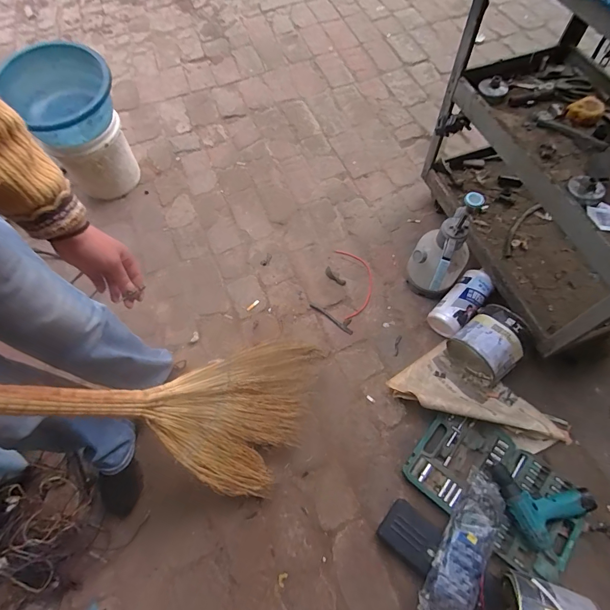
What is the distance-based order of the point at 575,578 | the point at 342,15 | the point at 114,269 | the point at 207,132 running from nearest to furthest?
the point at 114,269, the point at 575,578, the point at 207,132, the point at 342,15

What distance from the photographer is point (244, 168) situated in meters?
1.415

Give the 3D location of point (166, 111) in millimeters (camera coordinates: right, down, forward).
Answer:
(-577, -807, 1542)

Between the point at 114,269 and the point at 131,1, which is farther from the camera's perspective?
the point at 131,1

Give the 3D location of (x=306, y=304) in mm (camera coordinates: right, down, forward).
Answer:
(4, -2, 1170)

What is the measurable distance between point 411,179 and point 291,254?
529 mm

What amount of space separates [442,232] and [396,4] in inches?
60.26

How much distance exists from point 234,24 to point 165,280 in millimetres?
1307

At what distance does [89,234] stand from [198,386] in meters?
0.344

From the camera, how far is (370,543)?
0.867 metres

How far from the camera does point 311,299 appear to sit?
1.185 meters

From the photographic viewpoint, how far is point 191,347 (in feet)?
3.707

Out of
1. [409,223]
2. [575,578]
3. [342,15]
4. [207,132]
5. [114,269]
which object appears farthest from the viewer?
[342,15]

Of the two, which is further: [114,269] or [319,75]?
[319,75]

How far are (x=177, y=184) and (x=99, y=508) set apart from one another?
1070mm

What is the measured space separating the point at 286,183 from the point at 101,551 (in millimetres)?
1231

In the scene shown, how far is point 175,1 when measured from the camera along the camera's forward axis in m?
1.800

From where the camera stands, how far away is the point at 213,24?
5.688 ft

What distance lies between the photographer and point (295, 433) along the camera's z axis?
3.025ft

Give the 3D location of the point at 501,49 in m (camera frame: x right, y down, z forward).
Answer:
(0.892, -1.162, 1.683)

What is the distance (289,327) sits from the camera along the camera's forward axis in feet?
3.791

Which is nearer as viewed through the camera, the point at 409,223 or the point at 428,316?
the point at 428,316

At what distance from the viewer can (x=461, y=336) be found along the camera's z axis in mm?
972
